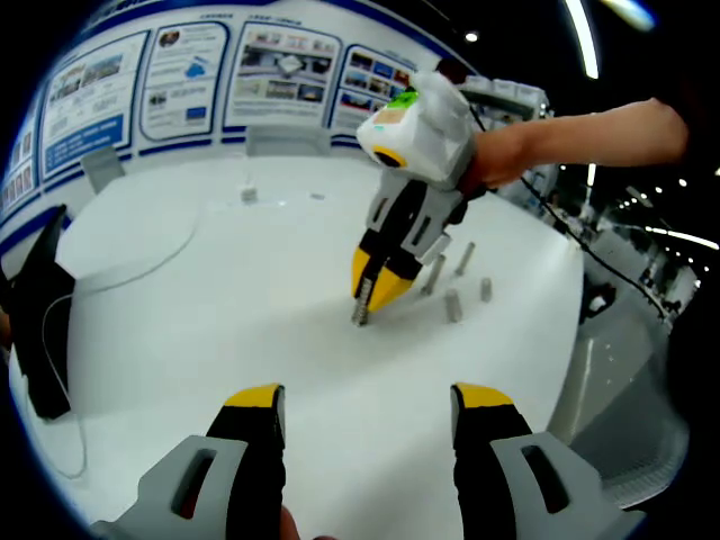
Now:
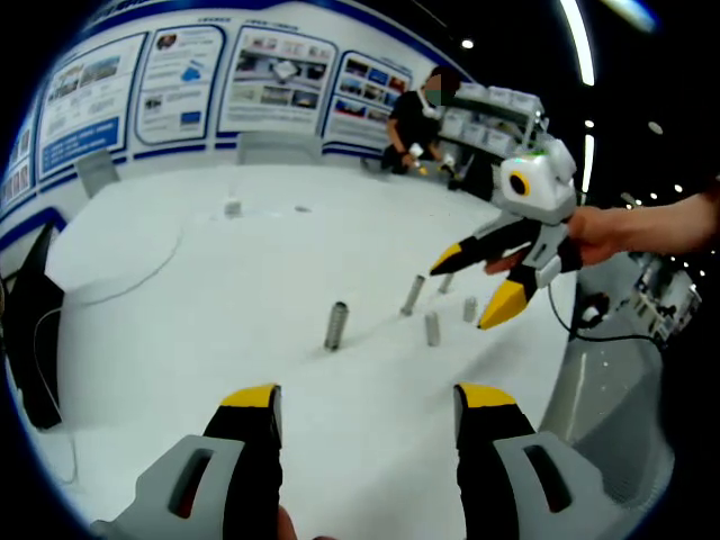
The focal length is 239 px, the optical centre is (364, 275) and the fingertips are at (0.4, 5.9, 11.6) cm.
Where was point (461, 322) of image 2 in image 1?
[479, 301]
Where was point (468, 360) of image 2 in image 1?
[485, 340]
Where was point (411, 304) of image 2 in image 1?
[431, 282]
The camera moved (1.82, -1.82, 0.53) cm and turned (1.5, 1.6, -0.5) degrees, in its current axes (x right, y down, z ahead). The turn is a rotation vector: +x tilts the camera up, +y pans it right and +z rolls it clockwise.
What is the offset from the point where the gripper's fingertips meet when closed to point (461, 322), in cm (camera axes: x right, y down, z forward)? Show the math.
In image 1: (479, 301)
Lens distortion: small
Corrected for the turn = (479, 301) rotated by (-1.5, -1.6, 0.5) degrees = (471, 308)
Parallax in y = 308 - 322 = -14 px
Pixels from centre = 308 - 275 = 33 px
Depth = (focal length * move down - pixels from centre * move ahead) / parallax = (239 * (-1.82) - 33 * 0.53) / (-14) = (-434.98 - 17.49) / (-14) = -452.47 / (-14) = 32.3 cm
Right of the camera ~ 14.2 cm
Down from the camera ~ 6.8 cm
From the fingertips = (right, down, depth) - fingertips = (14.2, 6.8, 32.3) - (0.4, 5.9, 11.6) = (13.8, 0.9, 20.7) cm
Would closing now pinch that exact spot? no
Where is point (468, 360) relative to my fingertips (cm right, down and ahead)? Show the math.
In image 1: (485, 340)
Lens distortion: too large to triangulate
Estimated depth ~ 26.4 cm
Right of the camera ~ 13.0 cm
Down from the camera ~ 10.6 cm
From the fingertips = (right, down, depth) - fingertips = (13.0, 10.6, 26.4) - (0.4, 5.9, 11.6) = (12.6, 4.7, 14.8) cm
Would closing now pinch that exact spot? no
